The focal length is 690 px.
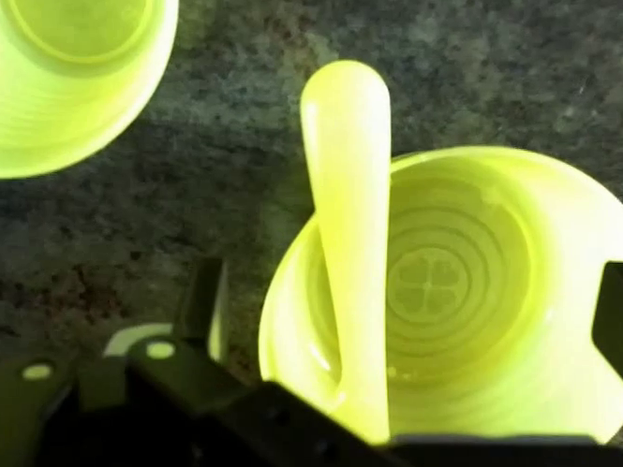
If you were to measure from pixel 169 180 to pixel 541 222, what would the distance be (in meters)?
0.128

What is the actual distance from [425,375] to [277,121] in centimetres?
11.0

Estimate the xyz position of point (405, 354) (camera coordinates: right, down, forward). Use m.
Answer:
(0.034, 0.044, 0.257)

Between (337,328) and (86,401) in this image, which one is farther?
(337,328)

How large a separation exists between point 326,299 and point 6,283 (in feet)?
0.387

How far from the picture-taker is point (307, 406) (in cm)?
9.4

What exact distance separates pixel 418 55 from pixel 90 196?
11.9cm

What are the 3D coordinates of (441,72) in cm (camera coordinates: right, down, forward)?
(4.2, -5.3, 22.6)

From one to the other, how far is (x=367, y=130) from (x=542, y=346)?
0.408 feet

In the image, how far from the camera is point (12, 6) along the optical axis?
206 millimetres

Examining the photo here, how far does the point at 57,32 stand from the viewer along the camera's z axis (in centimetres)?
21.0

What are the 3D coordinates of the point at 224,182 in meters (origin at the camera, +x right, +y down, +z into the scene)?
(-0.030, -0.018, 0.232)

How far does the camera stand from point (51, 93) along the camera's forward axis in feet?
0.672

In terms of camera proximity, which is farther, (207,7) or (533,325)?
(533,325)

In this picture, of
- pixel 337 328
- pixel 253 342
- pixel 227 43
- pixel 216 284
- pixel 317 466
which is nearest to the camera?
pixel 317 466

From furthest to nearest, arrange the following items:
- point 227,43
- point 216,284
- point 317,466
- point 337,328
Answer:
point 227,43 > point 337,328 > point 216,284 > point 317,466

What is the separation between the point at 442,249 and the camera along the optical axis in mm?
243

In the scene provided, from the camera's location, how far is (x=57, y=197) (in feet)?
0.751

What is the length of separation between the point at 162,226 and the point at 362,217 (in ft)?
0.277

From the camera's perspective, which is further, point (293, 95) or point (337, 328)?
point (293, 95)

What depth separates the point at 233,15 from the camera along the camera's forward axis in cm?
21.4

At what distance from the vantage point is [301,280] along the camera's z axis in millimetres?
197

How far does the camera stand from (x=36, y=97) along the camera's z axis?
194mm
